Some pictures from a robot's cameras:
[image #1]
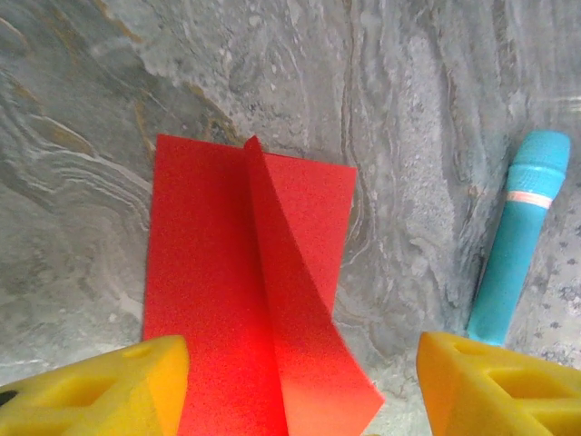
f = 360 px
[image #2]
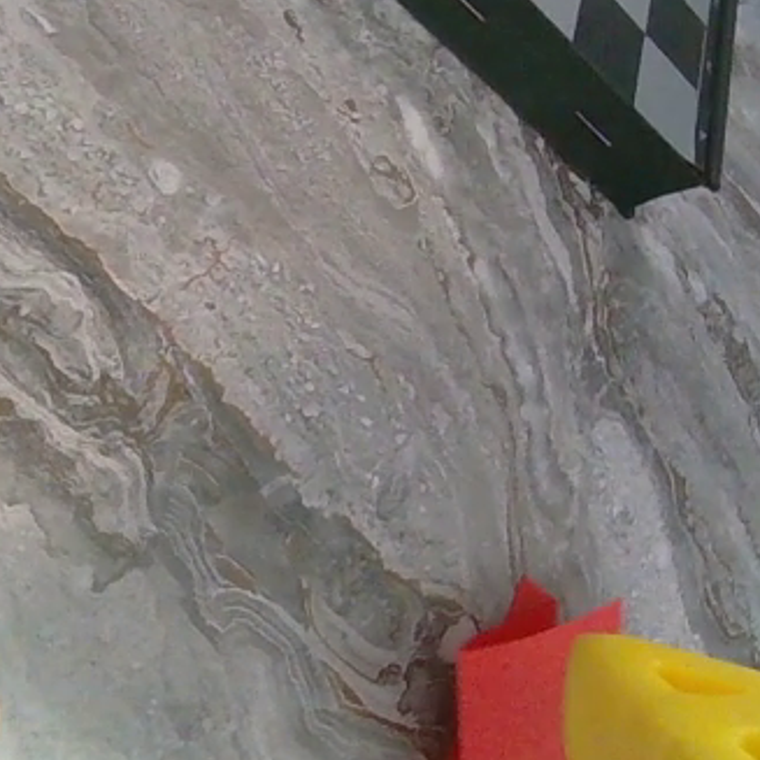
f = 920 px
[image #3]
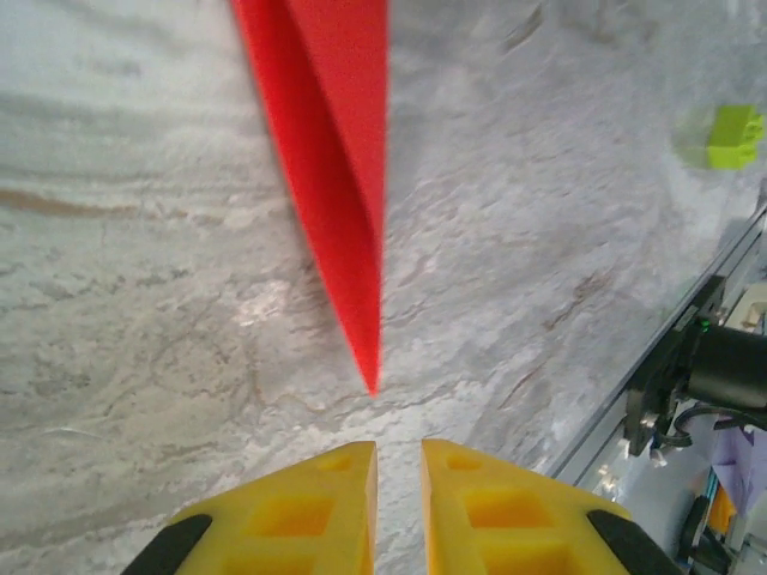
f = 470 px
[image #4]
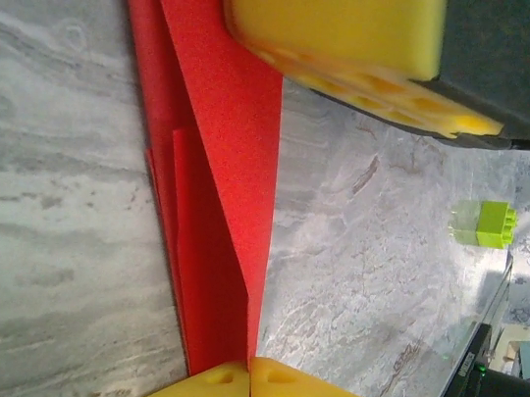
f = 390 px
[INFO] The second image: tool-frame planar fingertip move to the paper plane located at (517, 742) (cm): right by 7.9, down by 16.8
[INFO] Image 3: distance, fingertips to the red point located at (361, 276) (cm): 4.4
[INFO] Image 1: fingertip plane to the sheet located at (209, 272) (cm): 4.2
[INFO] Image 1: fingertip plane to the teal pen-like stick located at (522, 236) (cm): 21.4
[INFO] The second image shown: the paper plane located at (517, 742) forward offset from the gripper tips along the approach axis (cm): 14.0
